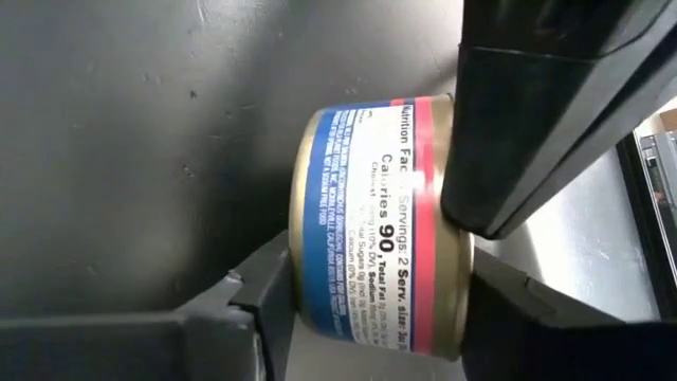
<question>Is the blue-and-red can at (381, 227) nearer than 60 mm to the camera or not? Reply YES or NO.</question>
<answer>NO</answer>
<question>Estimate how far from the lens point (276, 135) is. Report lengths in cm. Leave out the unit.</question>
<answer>15</answer>
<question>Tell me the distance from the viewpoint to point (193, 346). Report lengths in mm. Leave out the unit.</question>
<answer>39</answer>
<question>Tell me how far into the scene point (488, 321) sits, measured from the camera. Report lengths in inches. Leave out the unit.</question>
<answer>3</answer>
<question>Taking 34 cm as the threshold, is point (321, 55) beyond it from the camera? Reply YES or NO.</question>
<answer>NO</answer>
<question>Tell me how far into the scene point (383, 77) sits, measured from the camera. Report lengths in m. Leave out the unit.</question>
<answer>0.21</answer>
